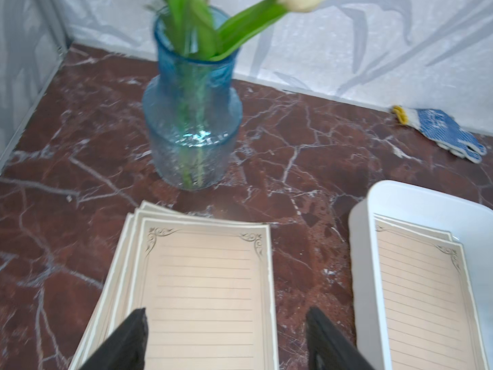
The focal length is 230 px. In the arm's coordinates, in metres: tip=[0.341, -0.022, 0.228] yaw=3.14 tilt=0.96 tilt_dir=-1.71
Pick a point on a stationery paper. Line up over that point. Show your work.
Stationery paper: at (435, 334)
Going straight down, the gripper lands at: (194, 317)
Error right in the picture: about 0.343 m
Error up in the picture: about -0.023 m
Picture right, in the arm's axes = (cos(yaw), sin(yaw)) = (cos(3.14), sin(3.14)) = (-1.000, 0.002)
Picture up, in the arm's axes = (-sin(yaw), cos(yaw)) = (-0.002, -1.000)
Move = error right * picture right + error up * picture up = 0.343 * (-1.000, 0.002) + (-0.023) * (-0.002, -1.000) = (-0.343, 0.024) m
Goal = tip + move = (0.341, -0.022) + (-0.343, 0.024) = (-0.002, 0.002) m
Length of the move = sqrt((-0.343)^2 + 0.024^2) = 0.344 m
Lined up already (within 0.02 m)? 0.344 >= 0.02, so no
